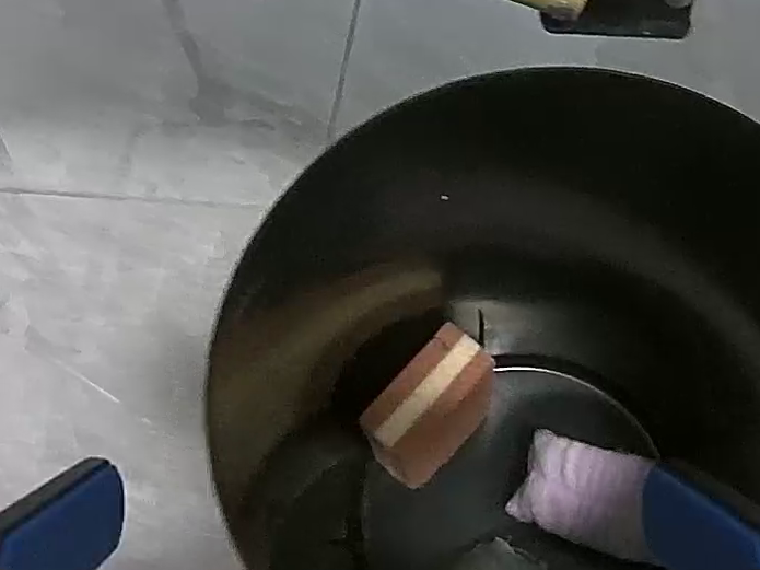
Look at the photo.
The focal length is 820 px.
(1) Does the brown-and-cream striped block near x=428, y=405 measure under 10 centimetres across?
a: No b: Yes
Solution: b
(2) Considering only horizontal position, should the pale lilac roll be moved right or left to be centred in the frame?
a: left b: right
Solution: a
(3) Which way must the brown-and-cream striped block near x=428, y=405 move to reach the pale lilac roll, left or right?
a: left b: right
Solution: b
